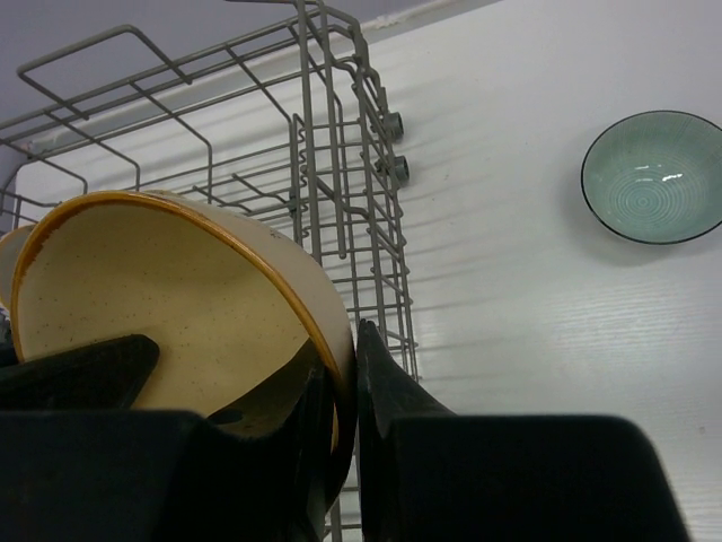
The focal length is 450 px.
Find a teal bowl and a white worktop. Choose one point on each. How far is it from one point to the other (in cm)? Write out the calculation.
Teal bowl: pixel (654, 177), depth ≈ 37.2 cm
White worktop: pixel (508, 294), depth ≈ 41.6 cm
Gap across the image ≈ 14.9 cm
Depth gap = 41.6 - 37.2 = 4.4 cm
Total distance = sqrt(gap across the image^2 + depth gap^2) = sqrt(14.9^2 + 4.4^2) = 15.5 cm
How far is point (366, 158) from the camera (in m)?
0.32
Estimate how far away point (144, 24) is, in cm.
51.3
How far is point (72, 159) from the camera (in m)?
0.65
